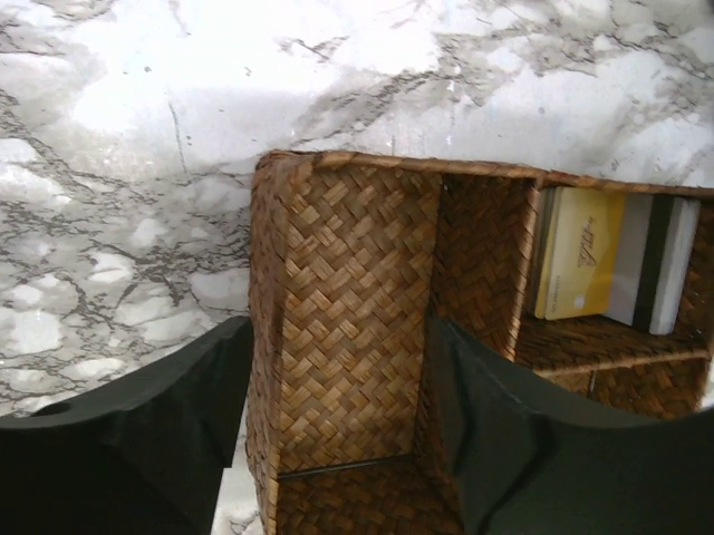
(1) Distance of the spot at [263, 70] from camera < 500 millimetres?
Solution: Yes
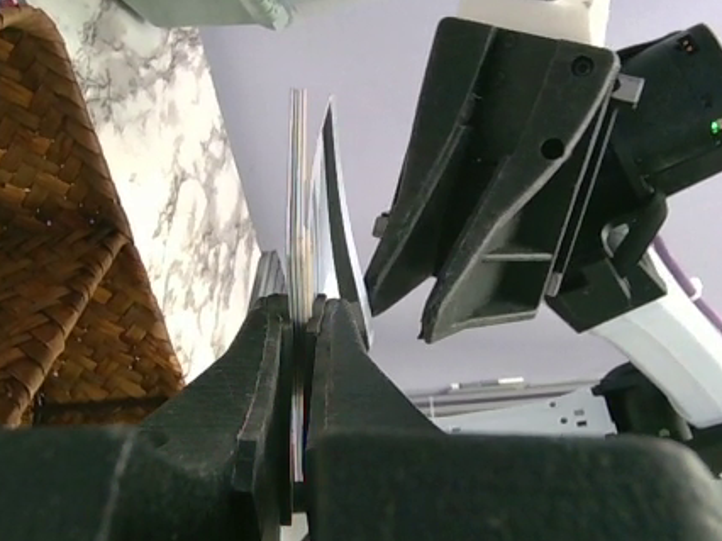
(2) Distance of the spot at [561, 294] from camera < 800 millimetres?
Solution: Yes
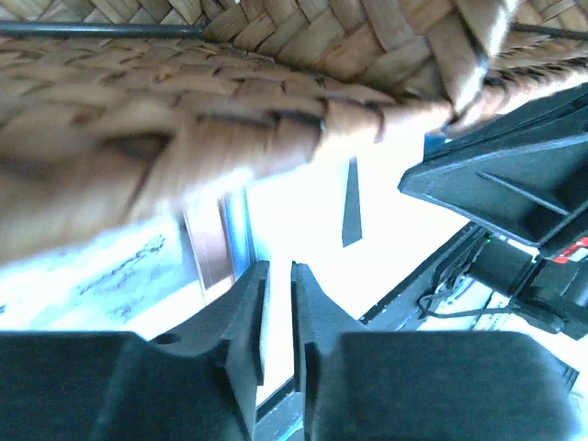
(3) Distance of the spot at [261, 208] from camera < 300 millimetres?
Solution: Yes
